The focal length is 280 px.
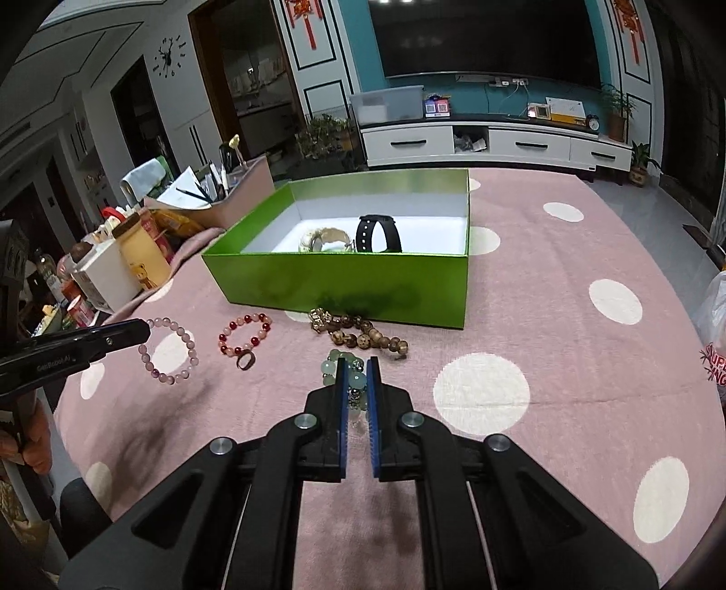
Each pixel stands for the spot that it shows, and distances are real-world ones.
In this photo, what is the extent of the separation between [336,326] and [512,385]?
0.159 meters

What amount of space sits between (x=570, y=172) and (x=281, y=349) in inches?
84.06

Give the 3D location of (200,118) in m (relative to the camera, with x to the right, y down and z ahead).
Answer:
(-1.585, -1.756, 2.040)

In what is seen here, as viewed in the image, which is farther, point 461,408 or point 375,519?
point 461,408

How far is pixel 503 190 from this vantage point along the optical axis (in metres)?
0.415

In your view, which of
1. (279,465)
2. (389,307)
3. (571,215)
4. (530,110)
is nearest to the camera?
(279,465)

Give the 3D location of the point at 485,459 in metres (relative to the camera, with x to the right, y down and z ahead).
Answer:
(0.032, 0.042, 0.057)

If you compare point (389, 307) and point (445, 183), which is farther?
point (445, 183)

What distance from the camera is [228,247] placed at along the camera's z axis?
0.317 meters

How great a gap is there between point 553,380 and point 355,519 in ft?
0.560

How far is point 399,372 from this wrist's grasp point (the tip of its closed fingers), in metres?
0.089

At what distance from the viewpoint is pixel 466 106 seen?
158.9cm

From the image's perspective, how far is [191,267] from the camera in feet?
1.422

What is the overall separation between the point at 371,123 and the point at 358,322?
1798 millimetres

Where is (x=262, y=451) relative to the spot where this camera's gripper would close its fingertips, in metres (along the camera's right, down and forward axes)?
(-0.025, 0.002, -0.071)

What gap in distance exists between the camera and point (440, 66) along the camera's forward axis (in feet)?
4.571

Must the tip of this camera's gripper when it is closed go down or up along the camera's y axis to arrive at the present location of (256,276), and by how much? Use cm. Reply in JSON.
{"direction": "up", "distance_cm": 5.5}

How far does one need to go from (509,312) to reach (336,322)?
0.524ft

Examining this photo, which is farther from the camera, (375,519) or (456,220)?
(456,220)

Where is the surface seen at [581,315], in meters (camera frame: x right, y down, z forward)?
(0.209, 0.019, 0.200)

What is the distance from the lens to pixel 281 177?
2.522 metres

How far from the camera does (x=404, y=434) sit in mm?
70

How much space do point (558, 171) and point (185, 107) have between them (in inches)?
132.66

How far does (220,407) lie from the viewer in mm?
211

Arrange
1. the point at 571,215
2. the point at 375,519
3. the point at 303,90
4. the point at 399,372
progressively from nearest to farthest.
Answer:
1. the point at 375,519
2. the point at 399,372
3. the point at 571,215
4. the point at 303,90

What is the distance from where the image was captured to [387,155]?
172.7cm

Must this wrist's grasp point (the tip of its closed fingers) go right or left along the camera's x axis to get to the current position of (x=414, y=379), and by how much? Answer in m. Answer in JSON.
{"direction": "right", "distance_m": 0.041}
